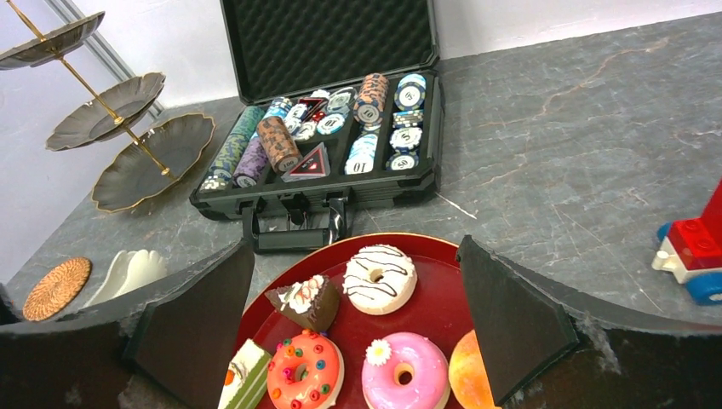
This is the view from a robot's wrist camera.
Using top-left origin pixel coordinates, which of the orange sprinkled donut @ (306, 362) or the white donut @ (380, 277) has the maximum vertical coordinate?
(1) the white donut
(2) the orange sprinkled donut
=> 2
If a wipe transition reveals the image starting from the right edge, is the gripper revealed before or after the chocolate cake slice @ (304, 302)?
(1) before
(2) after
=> 1
